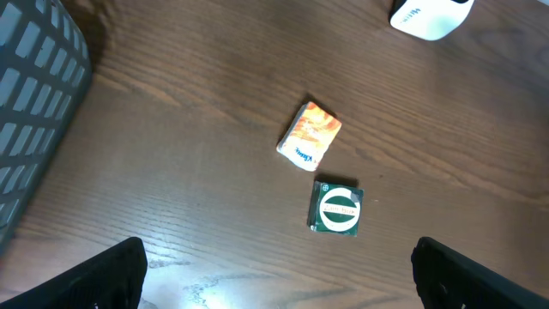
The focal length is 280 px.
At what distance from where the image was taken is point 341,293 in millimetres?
382

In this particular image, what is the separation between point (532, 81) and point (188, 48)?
1.830 feet

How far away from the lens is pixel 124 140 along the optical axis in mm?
326

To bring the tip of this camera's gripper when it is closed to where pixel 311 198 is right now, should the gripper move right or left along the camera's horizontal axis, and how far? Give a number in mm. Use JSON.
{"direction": "right", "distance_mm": 47}

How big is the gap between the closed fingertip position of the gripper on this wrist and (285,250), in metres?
0.286

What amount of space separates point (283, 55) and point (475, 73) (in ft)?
1.044

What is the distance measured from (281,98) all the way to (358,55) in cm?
13.2

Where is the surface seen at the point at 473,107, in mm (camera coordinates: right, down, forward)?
(313, -76, 439)

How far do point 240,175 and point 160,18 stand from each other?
0.217 m

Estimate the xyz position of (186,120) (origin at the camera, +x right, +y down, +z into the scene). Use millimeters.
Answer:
(-111, -43, 342)

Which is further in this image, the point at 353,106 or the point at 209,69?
the point at 353,106

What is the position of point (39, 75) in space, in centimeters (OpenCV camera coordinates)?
(-19.6, -6.6, 22.8)

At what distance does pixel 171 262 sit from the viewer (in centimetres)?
33.4

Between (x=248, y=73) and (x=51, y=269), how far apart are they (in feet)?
1.054

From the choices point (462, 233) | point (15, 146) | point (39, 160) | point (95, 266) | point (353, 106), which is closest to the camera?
point (95, 266)

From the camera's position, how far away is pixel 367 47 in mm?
400

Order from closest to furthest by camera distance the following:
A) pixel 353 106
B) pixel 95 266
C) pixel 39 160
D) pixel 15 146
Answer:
pixel 95 266
pixel 15 146
pixel 39 160
pixel 353 106

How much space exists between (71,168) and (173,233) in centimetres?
13.6

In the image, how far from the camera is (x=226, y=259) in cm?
34.9

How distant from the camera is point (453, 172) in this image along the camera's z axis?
0.427 metres

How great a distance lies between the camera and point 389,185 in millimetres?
402

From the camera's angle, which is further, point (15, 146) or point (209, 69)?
point (209, 69)

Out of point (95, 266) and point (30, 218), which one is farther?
point (30, 218)

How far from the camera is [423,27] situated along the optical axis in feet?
1.299

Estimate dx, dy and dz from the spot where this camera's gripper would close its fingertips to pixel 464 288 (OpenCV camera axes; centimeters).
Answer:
(4.7, -0.1, -2.8)

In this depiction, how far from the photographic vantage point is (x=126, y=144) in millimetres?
327

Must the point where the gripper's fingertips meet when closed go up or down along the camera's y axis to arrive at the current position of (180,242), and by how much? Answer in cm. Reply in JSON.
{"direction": "down", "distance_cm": 7.2}
